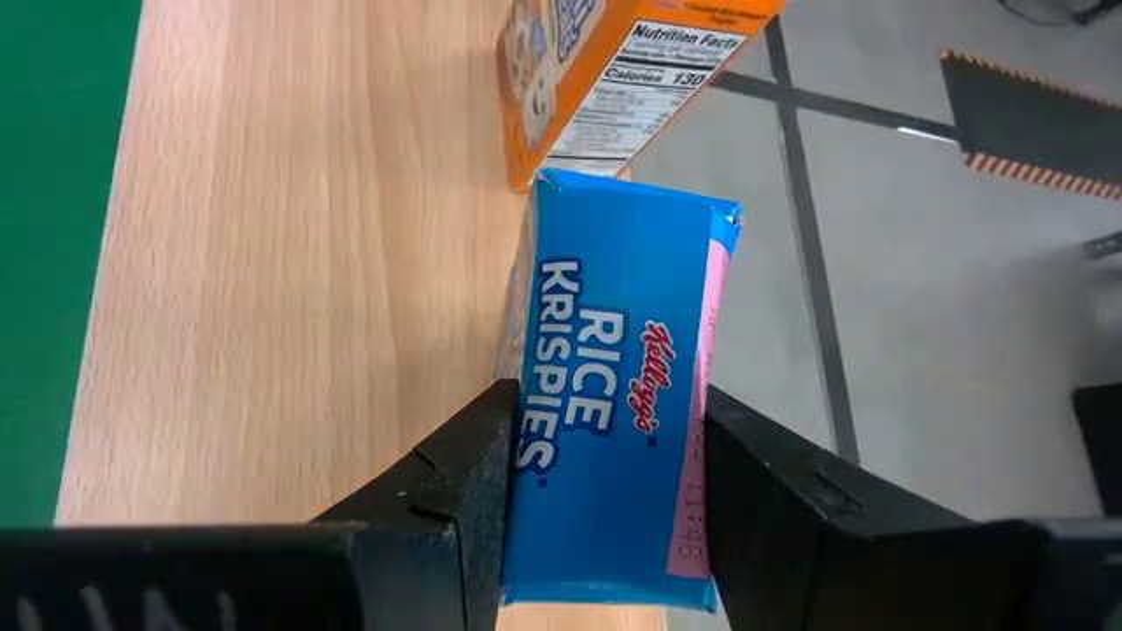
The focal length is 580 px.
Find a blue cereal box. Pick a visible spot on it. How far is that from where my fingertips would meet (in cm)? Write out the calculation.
Where the fingertips would meet: pixel (616, 413), depth ≈ 10.9 cm
Blue cereal box: pixel (614, 404), depth ≈ 9.0 cm
Forward = object depth − fingertip depth = 9.0 − 10.9 = -1.9 cm
Right of the fingertips ≈ -0.2 cm
Down from the fingertips ≈ -0.5 cm
Straight-line distance = √(forward² + right² + down²) = √((-1.9)² + (-0.2)² + (-0.5)²) = 2.0 cm
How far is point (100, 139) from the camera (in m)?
0.323
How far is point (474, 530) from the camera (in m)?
0.066
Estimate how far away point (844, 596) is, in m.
0.058
